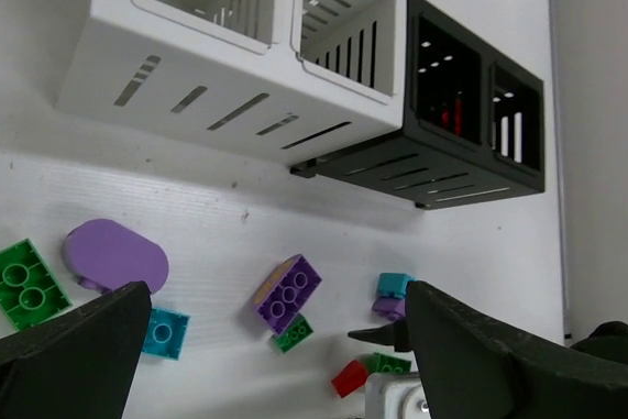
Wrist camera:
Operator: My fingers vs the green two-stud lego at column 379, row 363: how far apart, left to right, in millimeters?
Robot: 90 mm to the right
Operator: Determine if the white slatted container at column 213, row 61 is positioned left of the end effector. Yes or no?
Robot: yes
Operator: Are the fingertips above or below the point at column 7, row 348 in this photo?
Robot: above
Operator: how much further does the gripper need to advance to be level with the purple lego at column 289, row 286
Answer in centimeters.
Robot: 11.2 cm
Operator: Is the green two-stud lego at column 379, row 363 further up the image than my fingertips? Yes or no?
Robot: no
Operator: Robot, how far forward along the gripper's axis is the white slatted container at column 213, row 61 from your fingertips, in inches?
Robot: 4.6 in
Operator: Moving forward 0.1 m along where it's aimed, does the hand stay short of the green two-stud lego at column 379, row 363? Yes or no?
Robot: no
